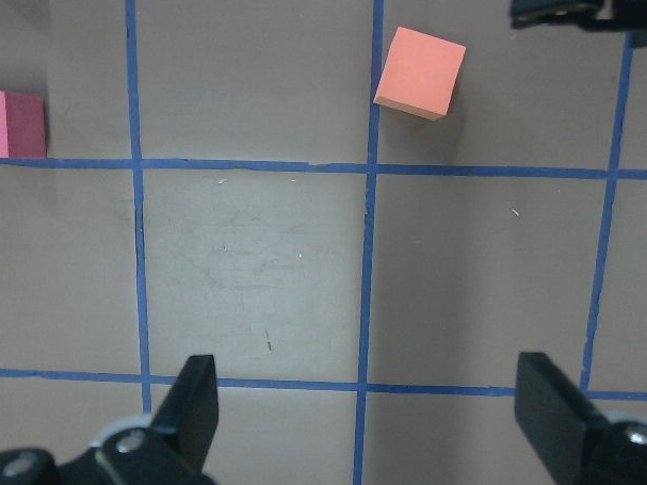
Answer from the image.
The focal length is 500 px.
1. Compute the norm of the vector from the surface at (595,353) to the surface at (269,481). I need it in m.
0.388m.
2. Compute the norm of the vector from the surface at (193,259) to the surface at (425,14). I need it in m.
0.337m.
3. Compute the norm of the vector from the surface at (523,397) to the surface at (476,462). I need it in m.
0.481m.
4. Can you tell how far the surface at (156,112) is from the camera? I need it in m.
0.500m.
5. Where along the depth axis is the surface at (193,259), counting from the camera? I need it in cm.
52.7cm.
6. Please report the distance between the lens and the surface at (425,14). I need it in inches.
18.6in.
